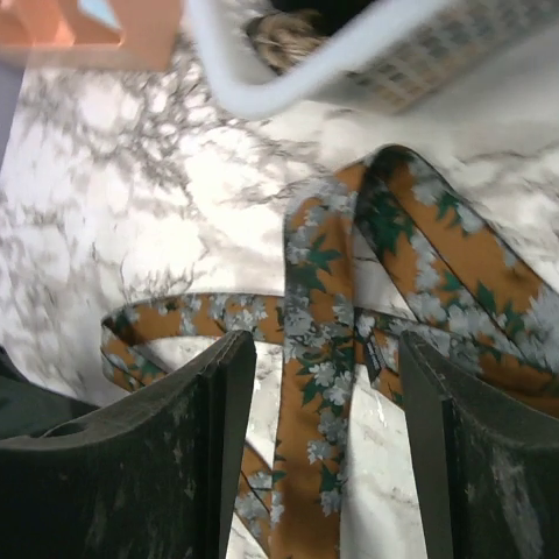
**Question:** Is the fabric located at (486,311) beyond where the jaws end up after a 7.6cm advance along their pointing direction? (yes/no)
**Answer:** no

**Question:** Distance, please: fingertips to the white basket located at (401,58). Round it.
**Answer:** 13cm

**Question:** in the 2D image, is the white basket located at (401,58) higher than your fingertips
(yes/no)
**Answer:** yes

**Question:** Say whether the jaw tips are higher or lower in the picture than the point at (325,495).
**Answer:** higher

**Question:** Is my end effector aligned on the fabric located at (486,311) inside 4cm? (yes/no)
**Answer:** no

